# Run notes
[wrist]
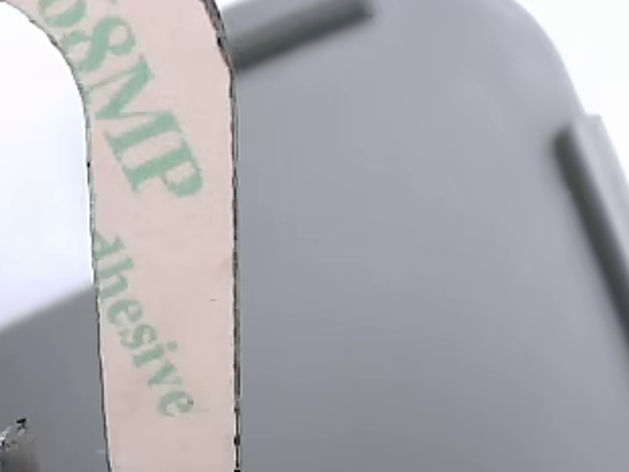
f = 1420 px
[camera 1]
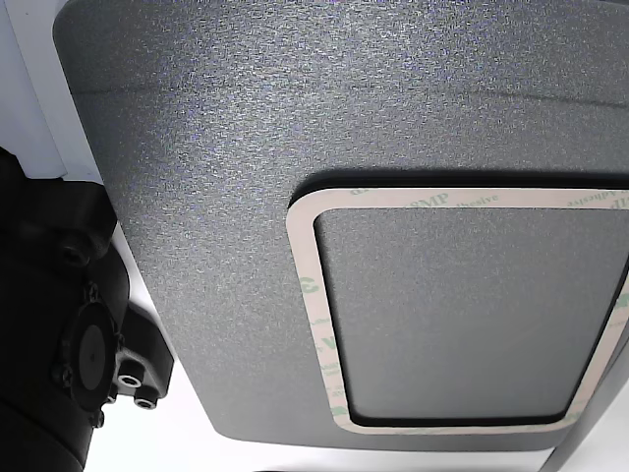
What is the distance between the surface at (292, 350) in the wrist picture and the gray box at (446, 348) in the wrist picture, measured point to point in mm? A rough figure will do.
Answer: 31 mm
